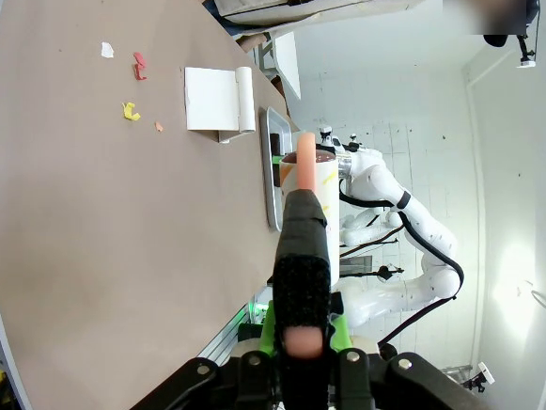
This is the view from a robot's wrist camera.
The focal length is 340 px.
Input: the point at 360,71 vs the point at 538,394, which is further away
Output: The point at 360,71
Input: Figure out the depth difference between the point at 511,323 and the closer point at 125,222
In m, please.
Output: 2.38 metres
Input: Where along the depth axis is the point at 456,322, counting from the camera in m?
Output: 3.78 metres
